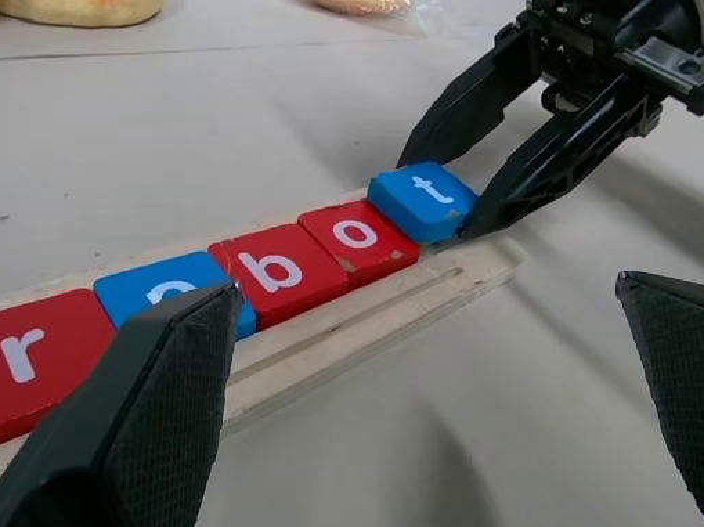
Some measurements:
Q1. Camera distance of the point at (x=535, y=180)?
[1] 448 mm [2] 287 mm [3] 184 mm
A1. 3

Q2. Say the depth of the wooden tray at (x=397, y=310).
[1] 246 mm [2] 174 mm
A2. 2

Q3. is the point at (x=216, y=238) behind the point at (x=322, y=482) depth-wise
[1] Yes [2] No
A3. 1

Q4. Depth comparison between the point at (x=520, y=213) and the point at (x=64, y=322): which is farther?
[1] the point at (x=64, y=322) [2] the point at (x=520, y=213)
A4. 2

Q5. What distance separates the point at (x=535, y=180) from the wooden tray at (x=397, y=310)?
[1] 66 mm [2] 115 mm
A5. 1

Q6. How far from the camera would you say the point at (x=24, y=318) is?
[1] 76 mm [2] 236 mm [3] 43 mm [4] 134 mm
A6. 4

